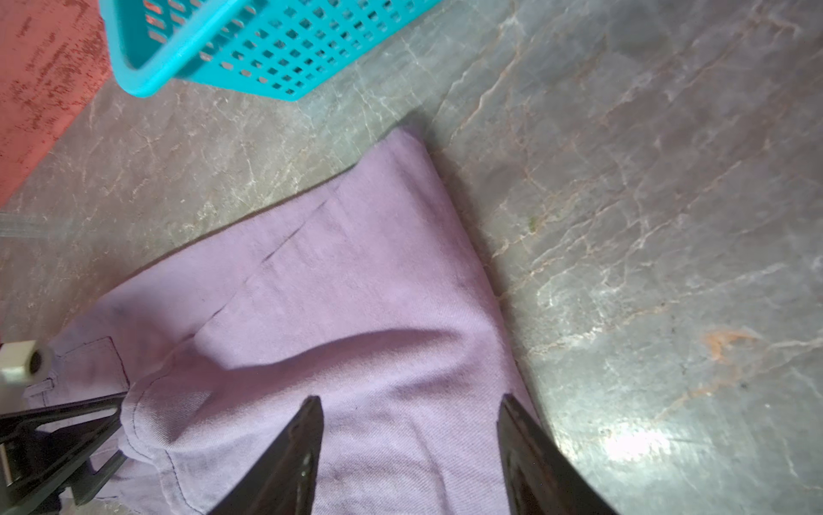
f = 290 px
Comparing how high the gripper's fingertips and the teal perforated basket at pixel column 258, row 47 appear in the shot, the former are lower.
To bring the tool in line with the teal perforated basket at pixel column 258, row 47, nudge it left.
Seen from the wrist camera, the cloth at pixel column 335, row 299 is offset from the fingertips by 2 inches to the left.
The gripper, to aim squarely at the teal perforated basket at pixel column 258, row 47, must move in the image up.
